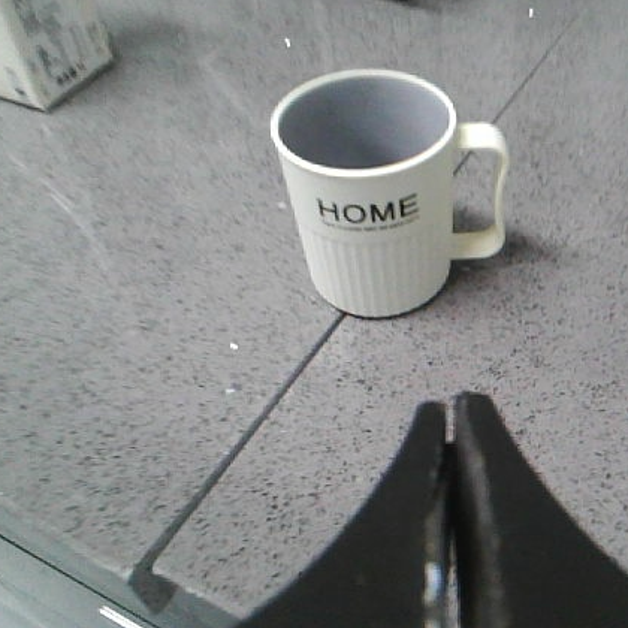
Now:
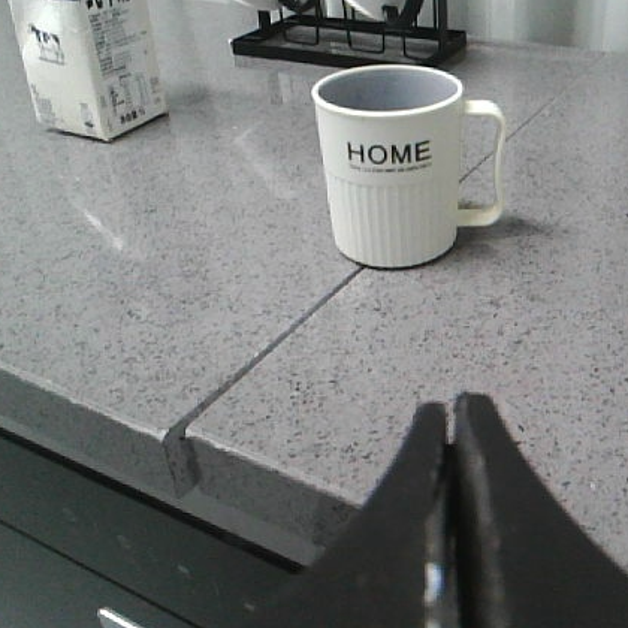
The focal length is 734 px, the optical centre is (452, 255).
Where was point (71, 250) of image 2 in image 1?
[11, 287]
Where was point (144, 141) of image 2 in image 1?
[88, 108]
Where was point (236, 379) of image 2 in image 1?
[206, 490]
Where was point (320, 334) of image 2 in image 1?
[298, 420]
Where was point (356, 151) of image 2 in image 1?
[329, 209]
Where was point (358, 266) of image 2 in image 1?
[339, 314]
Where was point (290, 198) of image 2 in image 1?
[259, 202]
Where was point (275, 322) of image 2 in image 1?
[247, 402]
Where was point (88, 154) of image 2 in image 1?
[25, 130]
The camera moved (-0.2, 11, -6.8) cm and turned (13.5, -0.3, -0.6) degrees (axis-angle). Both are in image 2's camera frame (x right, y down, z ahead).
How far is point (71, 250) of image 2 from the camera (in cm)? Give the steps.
Match in image 1: (11, 287)
Lens distortion: small
Corrected for the turn = (11, 287) rotated by (-13.5, 0.3, 0.6) degrees = (-2, 460)
Shift in y = 460 - 250 = 210 px
Pixels from centre = 460 - 255 = 205 px
Depth = (focal length * move down - pixels from centre * move ahead) / shift = (734 * 11 - 205 * (-6.8)) / 210 = (8074 - (-1394)) / 210 = 9468 / 210 = 45.1 cm
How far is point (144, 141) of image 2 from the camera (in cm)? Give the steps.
Match in image 1: (88, 108)
Lens distortion: small
Corrected for the turn = (88, 108) rotated by (-13.5, 0.3, 0.6) degrees = (100, 279)
Shift in y = 279 - 141 = 138 px
Pixels from centre = 279 - 255 = 24 px
Depth = (focal length * move down - pixels from centre * move ahead) / shift = (734 * 11 - 24 * (-6.8)) / 138 = (8074 - (-163.2)) / 138 = 8237.2 / 138 = 59.7 cm
